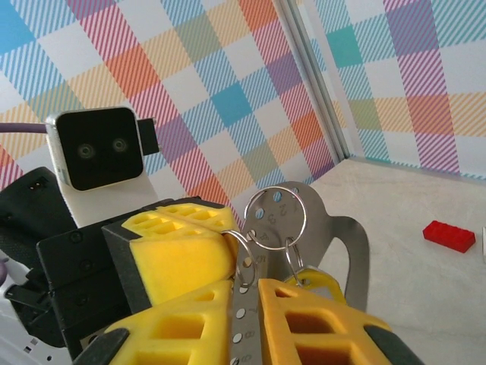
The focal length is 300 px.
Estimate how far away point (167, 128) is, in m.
0.715
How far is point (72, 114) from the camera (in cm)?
14.6
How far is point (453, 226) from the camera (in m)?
0.480
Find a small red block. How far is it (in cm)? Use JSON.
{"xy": [452, 237], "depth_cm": 46.8}
